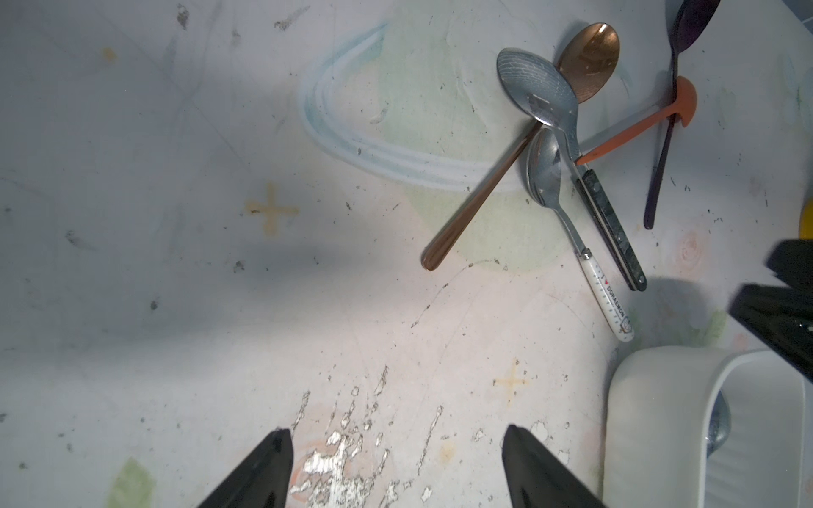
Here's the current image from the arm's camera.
Q1. Assuming grippers parked at each side edge of the image and the closer one picks things up, will the left gripper pick up the box at pixel x=651, y=418?
(A) yes (B) no
A1. (B) no

Q2. Which side edge of the image, right or left, would the white-handled spoon at pixel x=604, y=294 reach first if pushed sideways along the shortest route out?
(A) right (B) left
A2. (A) right

